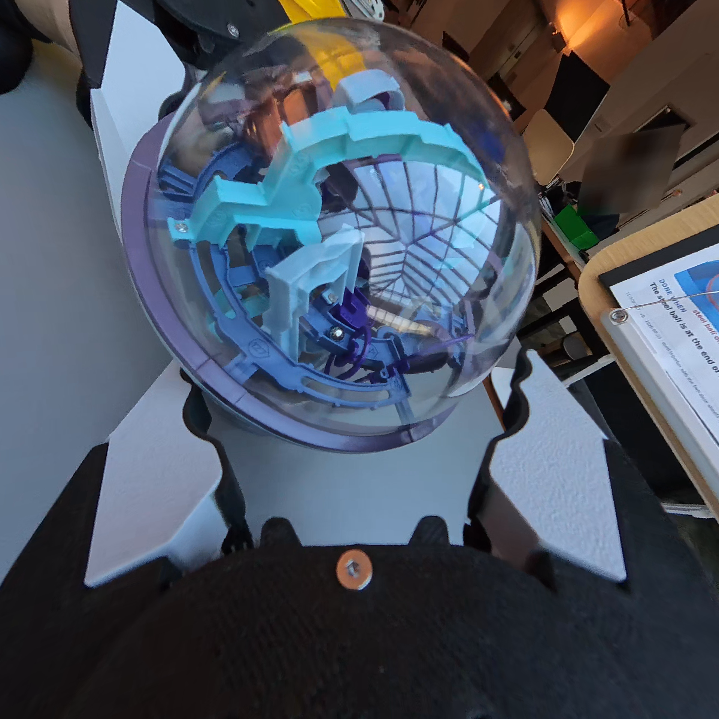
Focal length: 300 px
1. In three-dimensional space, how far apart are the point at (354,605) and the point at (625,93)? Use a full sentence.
The point at (625,93) lies at a distance from the point at (354,605) of about 5825 millimeters.
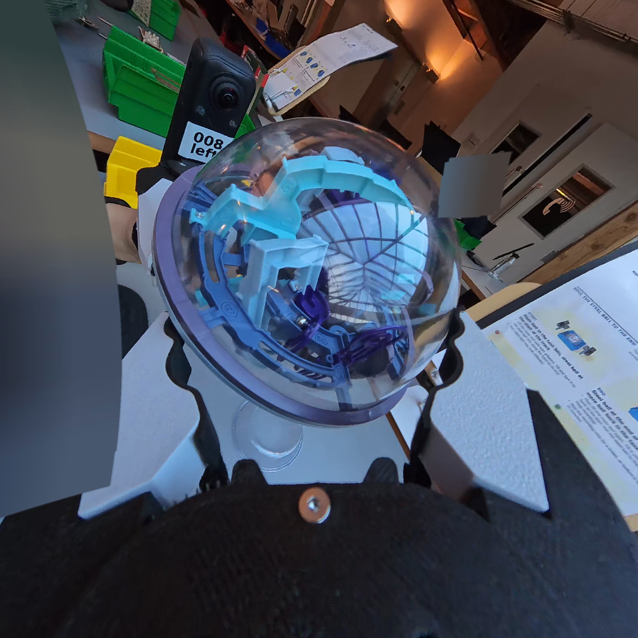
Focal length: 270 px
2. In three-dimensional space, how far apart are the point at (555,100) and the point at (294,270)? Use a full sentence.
The point at (294,270) lies at a distance from the point at (555,100) of about 5496 millimeters.
